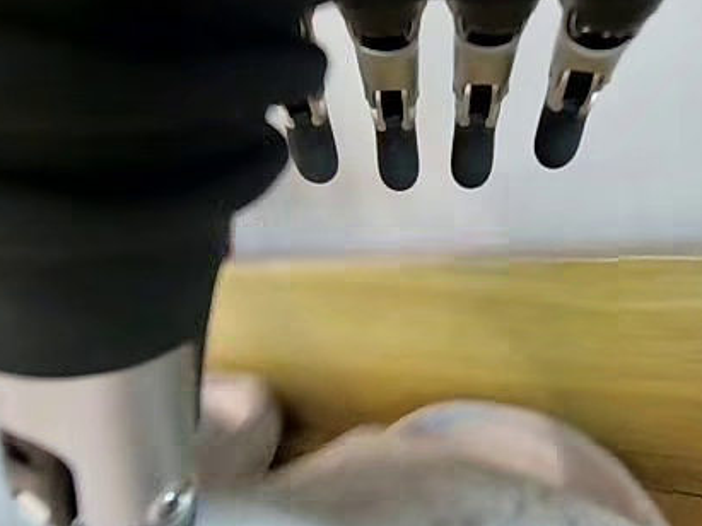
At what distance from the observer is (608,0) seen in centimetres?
6.8

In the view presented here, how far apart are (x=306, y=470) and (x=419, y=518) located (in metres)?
0.02

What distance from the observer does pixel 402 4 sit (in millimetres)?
66

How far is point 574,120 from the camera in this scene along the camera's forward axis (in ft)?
0.42

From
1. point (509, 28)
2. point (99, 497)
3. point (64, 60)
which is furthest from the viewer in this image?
point (509, 28)

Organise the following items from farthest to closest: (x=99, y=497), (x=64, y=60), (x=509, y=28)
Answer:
(x=509, y=28)
(x=99, y=497)
(x=64, y=60)

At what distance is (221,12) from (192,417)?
49 millimetres

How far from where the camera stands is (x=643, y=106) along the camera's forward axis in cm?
15.6

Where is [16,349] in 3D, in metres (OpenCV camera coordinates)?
(-0.035, 0.009, 0.057)

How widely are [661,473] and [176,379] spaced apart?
0.13 m

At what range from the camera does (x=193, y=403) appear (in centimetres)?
7.1

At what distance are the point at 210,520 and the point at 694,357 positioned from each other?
0.365 ft

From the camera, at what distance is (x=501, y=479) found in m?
0.10

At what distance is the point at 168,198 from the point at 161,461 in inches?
1.35

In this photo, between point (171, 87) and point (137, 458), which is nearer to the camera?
point (171, 87)

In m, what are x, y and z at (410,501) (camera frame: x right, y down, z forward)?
(0.011, 0.044, 0.098)

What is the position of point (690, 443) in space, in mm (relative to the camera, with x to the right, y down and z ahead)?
(85, 45, 131)

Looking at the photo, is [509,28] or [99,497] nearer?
[99,497]

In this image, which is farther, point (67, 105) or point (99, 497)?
point (99, 497)

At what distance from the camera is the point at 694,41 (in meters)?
0.14

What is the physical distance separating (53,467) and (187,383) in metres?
0.02

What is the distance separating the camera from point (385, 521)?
0.09 m

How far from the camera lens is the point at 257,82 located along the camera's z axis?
0.160 feet
